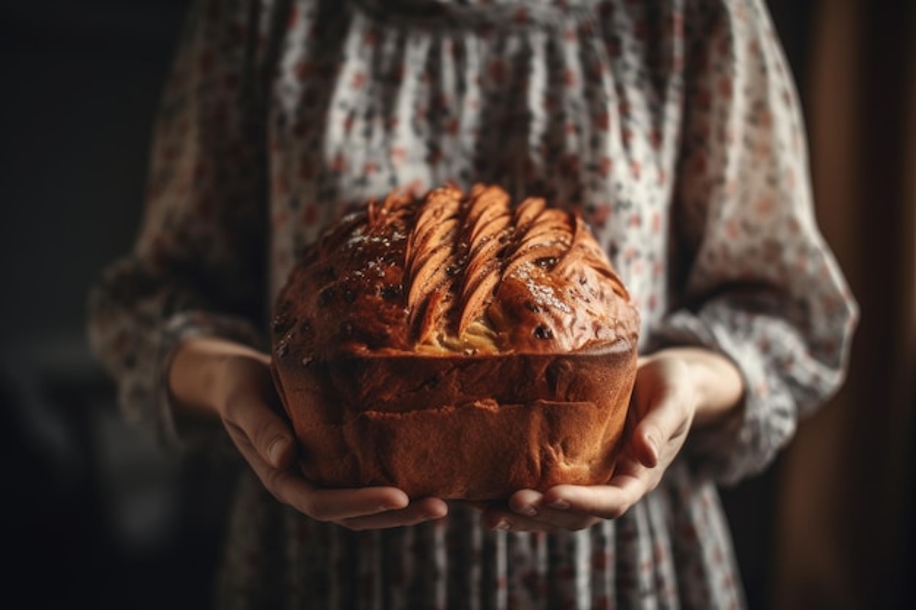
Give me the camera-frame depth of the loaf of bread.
64.5 cm

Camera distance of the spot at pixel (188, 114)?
94.5 cm

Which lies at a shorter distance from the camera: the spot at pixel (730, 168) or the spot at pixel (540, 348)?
the spot at pixel (540, 348)

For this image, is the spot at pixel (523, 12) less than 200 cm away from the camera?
yes

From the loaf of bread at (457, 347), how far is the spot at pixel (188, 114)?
40.7 cm

